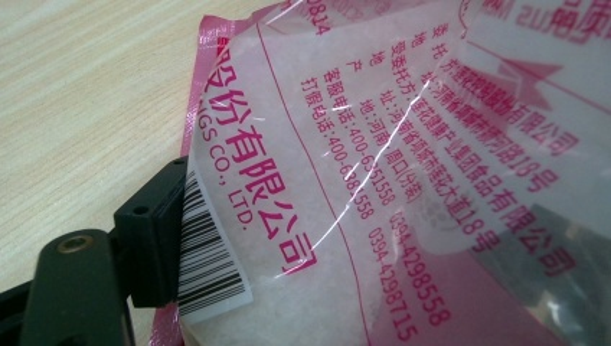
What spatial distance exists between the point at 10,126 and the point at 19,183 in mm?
25

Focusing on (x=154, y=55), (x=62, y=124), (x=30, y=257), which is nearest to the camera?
(x=30, y=257)

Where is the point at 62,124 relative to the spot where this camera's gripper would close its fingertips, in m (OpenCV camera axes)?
(-0.099, -0.020, 0.003)

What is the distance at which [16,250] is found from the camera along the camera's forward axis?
0.09 meters

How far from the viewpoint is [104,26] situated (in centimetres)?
13.8

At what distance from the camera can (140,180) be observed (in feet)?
0.36

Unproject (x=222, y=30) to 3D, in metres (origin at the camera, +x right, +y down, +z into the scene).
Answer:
(-0.038, -0.066, 0.144)

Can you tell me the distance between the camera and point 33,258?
0.09 m

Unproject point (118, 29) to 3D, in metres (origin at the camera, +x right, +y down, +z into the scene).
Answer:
(-0.084, -0.064, 0.139)

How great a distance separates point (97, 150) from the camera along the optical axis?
0.366ft

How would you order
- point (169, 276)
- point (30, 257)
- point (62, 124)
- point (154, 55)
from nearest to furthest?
point (169, 276) < point (30, 257) < point (62, 124) < point (154, 55)

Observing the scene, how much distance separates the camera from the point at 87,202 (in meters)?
0.10

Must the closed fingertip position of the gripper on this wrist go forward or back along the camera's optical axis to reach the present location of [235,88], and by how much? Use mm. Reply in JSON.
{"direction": "back", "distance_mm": 39}

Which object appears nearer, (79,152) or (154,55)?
(79,152)

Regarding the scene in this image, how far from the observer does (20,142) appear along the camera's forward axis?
109 millimetres

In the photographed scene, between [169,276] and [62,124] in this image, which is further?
[62,124]

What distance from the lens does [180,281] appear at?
0.06 meters

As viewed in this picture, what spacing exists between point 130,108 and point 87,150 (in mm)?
22

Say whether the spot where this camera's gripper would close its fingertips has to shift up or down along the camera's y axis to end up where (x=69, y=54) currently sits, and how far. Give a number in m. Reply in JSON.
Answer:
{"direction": "up", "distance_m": 0.051}

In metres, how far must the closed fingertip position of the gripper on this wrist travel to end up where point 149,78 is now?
0.09

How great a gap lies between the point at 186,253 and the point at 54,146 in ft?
0.27

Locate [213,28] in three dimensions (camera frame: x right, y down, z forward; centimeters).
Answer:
(-4.3, -6.8, 14.6)

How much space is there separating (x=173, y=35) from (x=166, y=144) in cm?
5.9

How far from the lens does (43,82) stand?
0.397 feet

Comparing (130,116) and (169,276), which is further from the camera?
(130,116)

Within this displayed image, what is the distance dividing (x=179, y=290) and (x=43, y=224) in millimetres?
68
